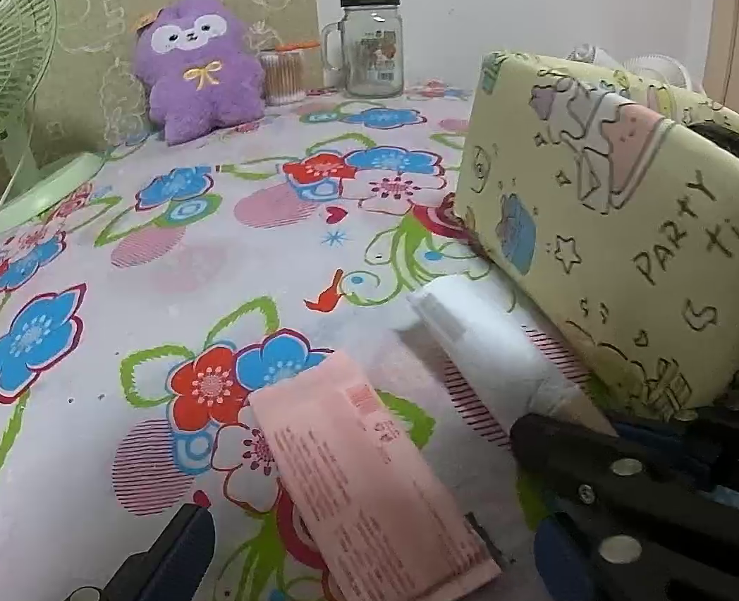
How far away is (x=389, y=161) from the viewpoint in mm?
324

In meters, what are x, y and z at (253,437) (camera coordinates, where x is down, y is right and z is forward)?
(0.045, -0.039, 0.138)

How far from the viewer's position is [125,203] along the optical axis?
322mm

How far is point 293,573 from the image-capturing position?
101 millimetres

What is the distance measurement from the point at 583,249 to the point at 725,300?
0.188 ft

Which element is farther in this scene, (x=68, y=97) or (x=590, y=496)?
(x=68, y=97)

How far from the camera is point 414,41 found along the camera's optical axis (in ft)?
2.052

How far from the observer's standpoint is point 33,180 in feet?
1.267

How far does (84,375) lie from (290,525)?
126mm

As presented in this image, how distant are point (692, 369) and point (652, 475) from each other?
1.82 inches

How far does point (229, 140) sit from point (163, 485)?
0.383m

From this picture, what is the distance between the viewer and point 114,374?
166 mm

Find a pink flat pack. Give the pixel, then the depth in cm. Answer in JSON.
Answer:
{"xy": [372, 498], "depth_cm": 11.5}

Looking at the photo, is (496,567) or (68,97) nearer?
(496,567)

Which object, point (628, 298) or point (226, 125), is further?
point (226, 125)

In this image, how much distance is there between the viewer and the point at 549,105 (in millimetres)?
133

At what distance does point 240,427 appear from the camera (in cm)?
14.2

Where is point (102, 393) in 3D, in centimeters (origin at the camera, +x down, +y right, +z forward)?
(3.4, -11.5, 15.8)
